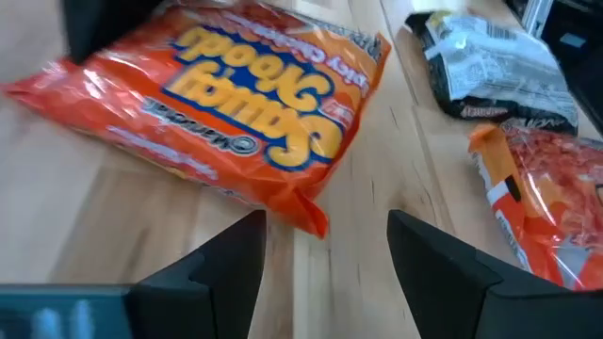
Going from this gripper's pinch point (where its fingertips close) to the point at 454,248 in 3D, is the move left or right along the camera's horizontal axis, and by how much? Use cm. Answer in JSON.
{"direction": "right", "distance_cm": 2.8}

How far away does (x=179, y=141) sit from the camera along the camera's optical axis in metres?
0.11

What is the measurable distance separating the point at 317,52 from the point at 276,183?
7.1 centimetres

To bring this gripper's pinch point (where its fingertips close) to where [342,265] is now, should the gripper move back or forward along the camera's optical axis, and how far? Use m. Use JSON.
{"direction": "forward", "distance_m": 0.030}

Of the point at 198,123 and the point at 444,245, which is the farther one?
the point at 198,123

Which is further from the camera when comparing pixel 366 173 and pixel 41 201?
pixel 366 173

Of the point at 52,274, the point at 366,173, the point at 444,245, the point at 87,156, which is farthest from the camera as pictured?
the point at 366,173

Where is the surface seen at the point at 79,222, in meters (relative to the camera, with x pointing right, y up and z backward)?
(-0.085, -0.019, -0.115)

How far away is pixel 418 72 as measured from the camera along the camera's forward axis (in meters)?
0.25

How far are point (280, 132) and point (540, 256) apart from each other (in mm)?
143

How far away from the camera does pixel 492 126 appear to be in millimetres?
183

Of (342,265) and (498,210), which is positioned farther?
(498,210)

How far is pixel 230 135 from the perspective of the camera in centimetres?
11.5

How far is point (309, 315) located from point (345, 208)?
55mm

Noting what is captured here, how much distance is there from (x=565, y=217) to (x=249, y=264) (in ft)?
0.54

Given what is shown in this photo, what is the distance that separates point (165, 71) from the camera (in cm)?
12.9

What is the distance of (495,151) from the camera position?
0.18 m

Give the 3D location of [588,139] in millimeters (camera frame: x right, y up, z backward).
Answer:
(185, 21, -197)

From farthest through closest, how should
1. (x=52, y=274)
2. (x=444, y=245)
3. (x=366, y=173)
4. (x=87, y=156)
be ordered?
(x=366, y=173) > (x=87, y=156) > (x=52, y=274) > (x=444, y=245)

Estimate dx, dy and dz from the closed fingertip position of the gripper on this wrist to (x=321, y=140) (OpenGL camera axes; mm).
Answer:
(-3, 31, -9)

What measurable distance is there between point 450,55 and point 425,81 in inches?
1.05

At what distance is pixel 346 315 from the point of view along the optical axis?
0.418 ft

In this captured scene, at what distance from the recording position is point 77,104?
122 mm

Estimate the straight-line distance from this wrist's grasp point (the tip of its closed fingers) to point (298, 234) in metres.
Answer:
0.04

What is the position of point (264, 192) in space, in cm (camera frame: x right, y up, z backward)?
(-1.4, -0.7, -10.9)

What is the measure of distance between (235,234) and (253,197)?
3.1cm

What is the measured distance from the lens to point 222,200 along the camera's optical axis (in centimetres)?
13.8
